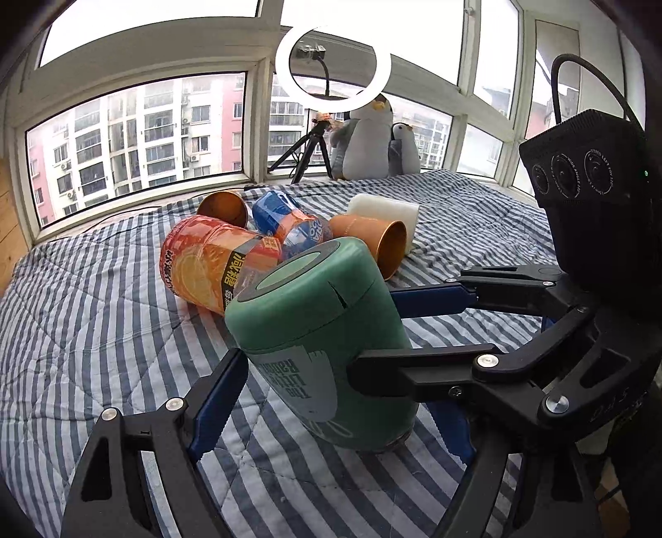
* **the point at [379, 262] depth beyond the point at [535, 347]:** 24.9 cm
* **further back: the point at [221, 317] or the point at [370, 208]:** The point at [370, 208]
* **the point at [287, 352] vs the point at [396, 105] nearer:** The point at [287, 352]
* **the point at [438, 353] camera depth:** 7.9 cm
